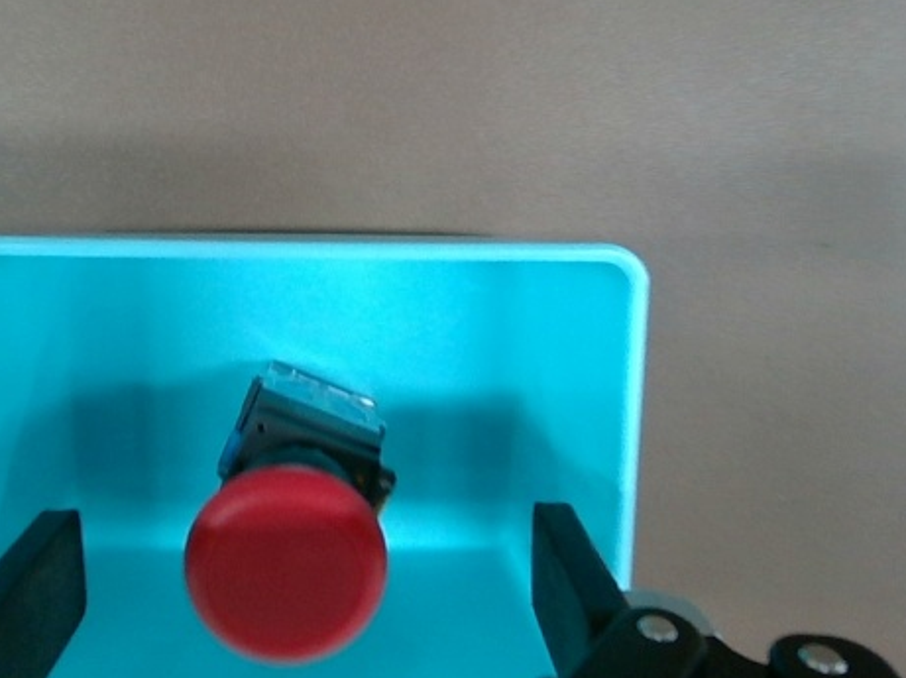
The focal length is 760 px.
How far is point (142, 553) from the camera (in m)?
0.217
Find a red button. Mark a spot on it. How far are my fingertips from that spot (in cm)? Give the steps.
Where the fingertips would meet: pixel (312, 524), depth ≈ 16.4 cm
Red button: pixel (285, 561), depth ≈ 13.9 cm
Ahead = object depth − fingertip depth = 13.9 − 16.4 = -2.5 cm
Right of the fingertips ≈ -0.3 cm
Down from the fingertips ≈ -0.3 cm
Total distance = √(ahead² + right² + down²) = √((-2.5)² + (-0.3)² + (-0.3)²) = 2.5 cm
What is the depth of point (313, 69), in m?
0.207
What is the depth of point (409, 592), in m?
0.204
